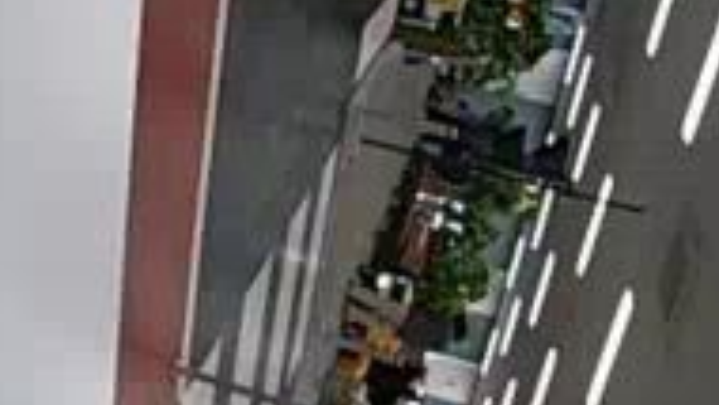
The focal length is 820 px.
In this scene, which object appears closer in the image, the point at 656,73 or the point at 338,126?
the point at 338,126

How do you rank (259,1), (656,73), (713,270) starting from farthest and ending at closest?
(656,73)
(713,270)
(259,1)

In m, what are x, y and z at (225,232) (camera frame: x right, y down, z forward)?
(-0.670, 0.143, 4.050)

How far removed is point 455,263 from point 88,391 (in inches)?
414.78

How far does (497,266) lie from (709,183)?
20.301ft

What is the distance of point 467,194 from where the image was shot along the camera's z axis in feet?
37.749

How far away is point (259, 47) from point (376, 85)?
13.254 ft

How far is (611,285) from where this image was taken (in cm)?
801.4

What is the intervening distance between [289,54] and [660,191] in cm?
391.2

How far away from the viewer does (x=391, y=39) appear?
8316mm

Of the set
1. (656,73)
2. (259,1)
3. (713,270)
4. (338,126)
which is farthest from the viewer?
(656,73)

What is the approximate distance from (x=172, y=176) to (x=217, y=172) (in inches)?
21.55

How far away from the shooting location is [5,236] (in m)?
0.440

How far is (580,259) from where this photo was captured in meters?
9.222

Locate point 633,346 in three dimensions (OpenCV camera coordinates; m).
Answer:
(2.144, 1.111, 6.830)

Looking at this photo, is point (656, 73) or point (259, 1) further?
point (656, 73)

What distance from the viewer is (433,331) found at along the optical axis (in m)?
10.357

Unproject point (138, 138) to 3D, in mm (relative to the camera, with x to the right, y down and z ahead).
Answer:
(-755, -219, 2729)

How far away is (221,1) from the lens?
10.359ft

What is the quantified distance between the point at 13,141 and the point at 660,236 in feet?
22.457

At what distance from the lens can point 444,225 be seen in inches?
447.51

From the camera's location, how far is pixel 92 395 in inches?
24.91
